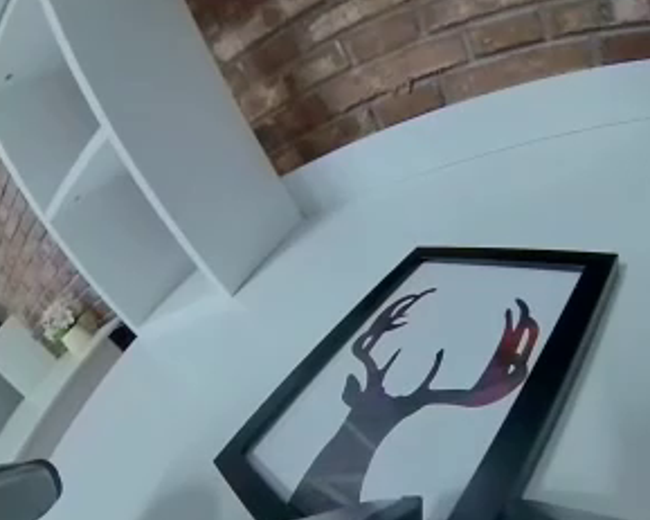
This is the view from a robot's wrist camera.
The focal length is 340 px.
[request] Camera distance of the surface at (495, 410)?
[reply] roughly 11.6 centimeters
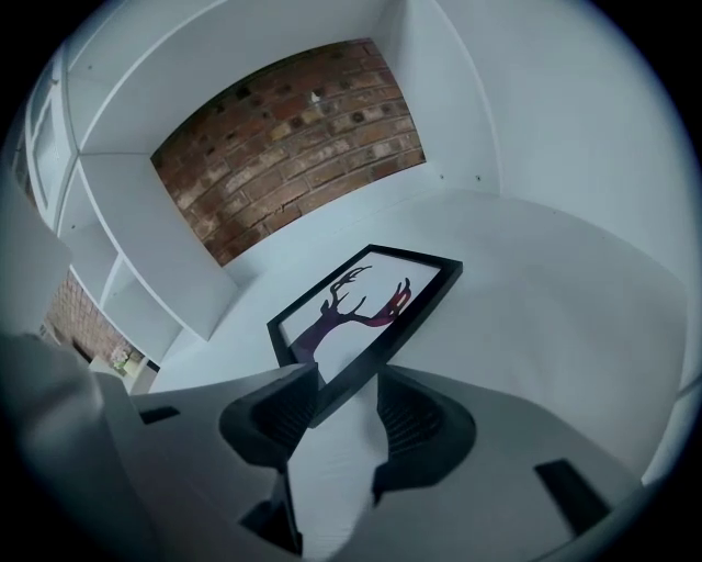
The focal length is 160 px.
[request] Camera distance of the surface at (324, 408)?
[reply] roughly 10.9 centimeters
